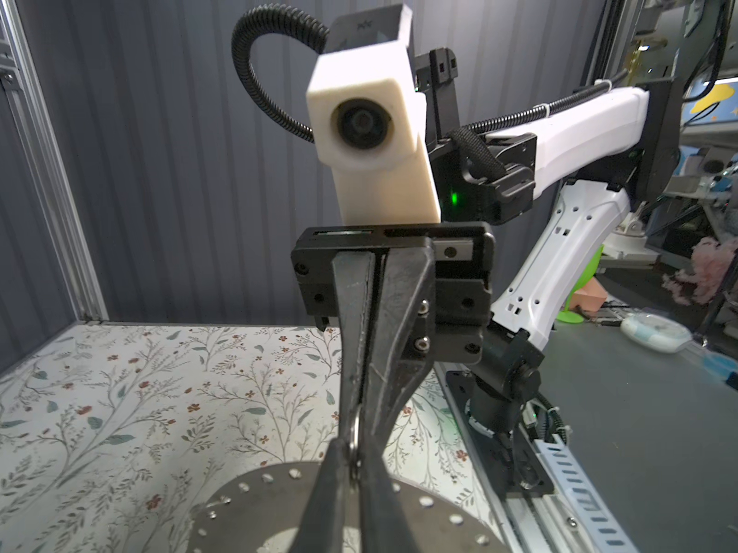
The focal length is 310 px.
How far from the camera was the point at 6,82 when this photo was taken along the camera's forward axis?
479 millimetres

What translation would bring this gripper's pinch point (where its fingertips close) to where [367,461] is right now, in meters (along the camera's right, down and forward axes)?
(0.006, -0.005, -0.011)

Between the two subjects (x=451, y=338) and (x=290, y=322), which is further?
(x=290, y=322)

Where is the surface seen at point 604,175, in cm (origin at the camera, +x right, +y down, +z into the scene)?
(27.0, -10.9, 37.5)

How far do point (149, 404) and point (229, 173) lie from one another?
39.9 cm

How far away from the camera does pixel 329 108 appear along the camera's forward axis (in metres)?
0.107

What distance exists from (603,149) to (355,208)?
0.299 meters

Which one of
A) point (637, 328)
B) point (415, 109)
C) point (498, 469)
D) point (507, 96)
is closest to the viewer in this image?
point (415, 109)

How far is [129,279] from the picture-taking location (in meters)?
0.655

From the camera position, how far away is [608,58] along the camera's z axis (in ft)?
1.861

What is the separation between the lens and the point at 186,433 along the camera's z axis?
15.83 inches

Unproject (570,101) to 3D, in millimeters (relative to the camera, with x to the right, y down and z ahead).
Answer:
(203, -167, 329)

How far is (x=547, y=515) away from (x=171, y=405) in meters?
0.497

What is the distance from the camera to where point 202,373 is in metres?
0.503

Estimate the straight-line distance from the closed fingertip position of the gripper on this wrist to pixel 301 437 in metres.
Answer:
0.363

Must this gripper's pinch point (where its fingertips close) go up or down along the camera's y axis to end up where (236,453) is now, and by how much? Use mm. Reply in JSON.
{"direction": "down", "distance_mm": 158}

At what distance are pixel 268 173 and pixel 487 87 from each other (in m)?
0.437

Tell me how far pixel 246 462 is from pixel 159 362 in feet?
0.880

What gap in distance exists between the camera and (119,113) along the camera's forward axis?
539 millimetres

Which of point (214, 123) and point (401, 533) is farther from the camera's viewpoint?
point (214, 123)

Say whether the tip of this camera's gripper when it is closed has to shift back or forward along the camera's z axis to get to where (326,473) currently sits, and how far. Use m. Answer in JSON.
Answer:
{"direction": "back", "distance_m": 0.017}

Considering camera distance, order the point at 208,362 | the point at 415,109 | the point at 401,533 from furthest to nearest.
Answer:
the point at 208,362, the point at 415,109, the point at 401,533

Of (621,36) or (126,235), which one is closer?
(621,36)

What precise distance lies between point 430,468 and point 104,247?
2.415 ft

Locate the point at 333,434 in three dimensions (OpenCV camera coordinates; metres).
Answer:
(-0.049, 0.201, 0.420)

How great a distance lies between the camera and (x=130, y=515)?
0.310 m

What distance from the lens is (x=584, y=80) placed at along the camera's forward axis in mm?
595
